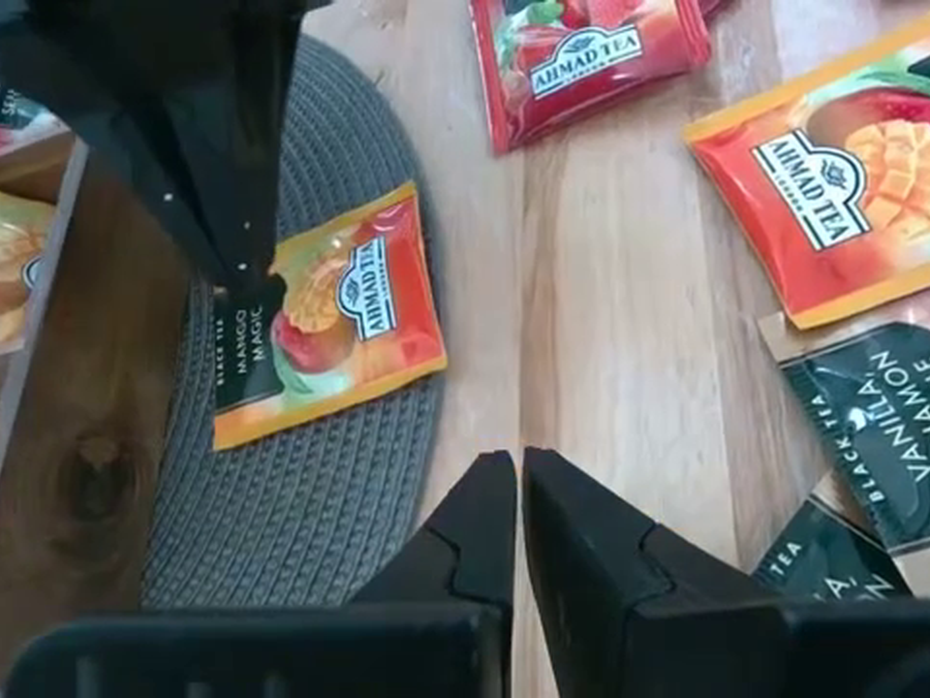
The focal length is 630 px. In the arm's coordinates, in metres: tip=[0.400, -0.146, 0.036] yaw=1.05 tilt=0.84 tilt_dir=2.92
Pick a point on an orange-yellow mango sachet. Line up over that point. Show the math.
Orange-yellow mango sachet: at (328, 313)
Spot straight below the gripper: (553, 510)
Offset right in the picture: about -0.063 m
Offset up in the picture: about 0.061 m
Picture right, in the arm's axes = (cos(yaw), sin(yaw)) = (cos(1.05), sin(1.05)) = (0.498, 0.867)
Picture up, in the arm's axes = (-sin(yaw), cos(yaw)) = (-0.867, 0.498)
Move = offset right * picture right + offset up * picture up = -0.063 * (0.498, 0.867) + 0.061 * (-0.867, 0.498) = (-0.084, -0.024) m
New position = tip + move = (0.400, -0.146) + (-0.084, -0.024) = (0.316, -0.170) m
Length of the move = sqrt((-0.084)^2 + (-0.024)^2) = 0.087 m
Already lined up (within 0.02 m)? 0.087 >= 0.02, so no
